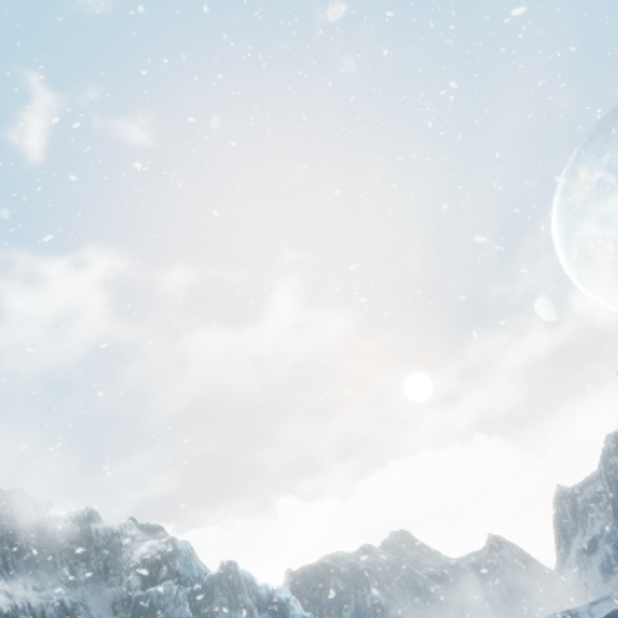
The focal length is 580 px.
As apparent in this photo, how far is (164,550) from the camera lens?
1683 inches

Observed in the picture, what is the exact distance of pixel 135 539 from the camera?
46.3 meters

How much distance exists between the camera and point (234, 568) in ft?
132

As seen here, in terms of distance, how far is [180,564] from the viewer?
41.7 meters

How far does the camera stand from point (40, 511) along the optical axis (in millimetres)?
48422

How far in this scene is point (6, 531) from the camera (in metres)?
44.5

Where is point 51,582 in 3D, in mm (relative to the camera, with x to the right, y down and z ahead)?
(-17972, 19640, 41562)

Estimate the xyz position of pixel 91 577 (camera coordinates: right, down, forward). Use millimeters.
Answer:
(-15827, 20095, 43148)

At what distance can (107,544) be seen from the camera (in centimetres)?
4587

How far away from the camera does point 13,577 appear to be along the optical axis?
1601 inches

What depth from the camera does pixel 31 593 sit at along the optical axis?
39.0m
